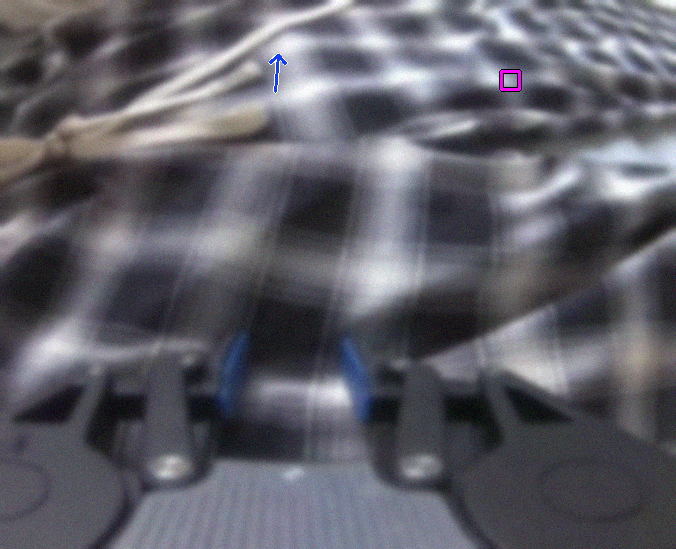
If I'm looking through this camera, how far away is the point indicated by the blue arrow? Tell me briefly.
Somewhere near 23.6 centimetres.
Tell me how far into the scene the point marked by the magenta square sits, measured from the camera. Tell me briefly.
Approximately 23.6 centimetres.
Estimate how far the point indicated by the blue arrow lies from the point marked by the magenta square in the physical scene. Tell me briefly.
Best guess: 14.9 centimetres.
